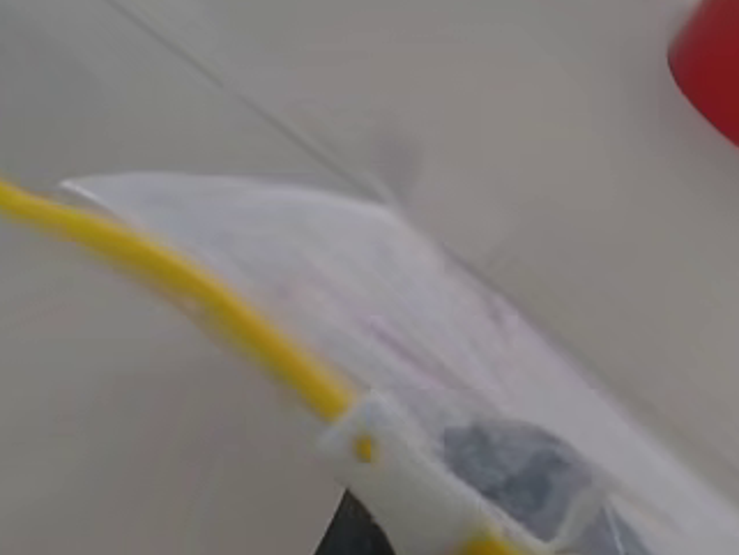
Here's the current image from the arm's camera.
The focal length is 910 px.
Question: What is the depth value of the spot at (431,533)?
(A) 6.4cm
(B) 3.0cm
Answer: A

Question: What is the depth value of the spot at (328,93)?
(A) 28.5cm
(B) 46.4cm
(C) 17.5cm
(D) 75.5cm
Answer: A

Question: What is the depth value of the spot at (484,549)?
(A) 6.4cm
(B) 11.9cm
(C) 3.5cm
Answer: A

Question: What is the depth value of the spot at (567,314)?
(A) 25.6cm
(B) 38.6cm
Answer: A

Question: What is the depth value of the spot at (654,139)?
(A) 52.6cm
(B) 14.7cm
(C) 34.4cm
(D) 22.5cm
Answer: C

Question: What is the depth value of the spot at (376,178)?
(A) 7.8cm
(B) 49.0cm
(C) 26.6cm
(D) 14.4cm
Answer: C

